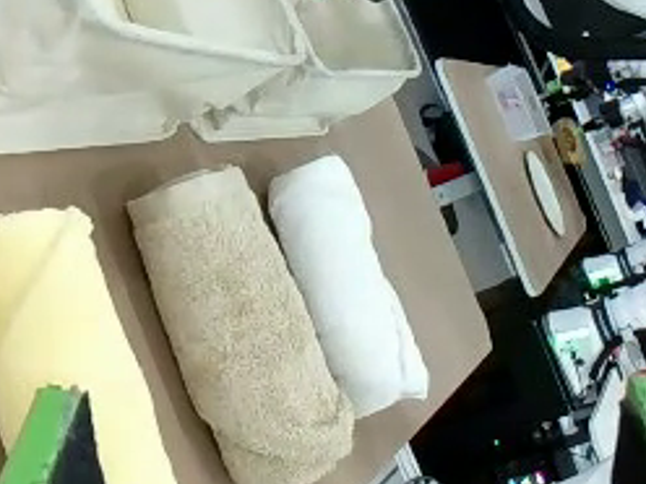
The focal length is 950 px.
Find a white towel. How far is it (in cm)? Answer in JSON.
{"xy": [316, 206], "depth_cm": 77.8}
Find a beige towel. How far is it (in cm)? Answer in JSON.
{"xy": [272, 402], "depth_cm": 55.8}
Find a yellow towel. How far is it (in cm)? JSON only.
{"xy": [40, 316], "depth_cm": 41.7}
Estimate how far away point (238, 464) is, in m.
0.573
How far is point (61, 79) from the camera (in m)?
0.471
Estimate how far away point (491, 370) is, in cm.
215.2
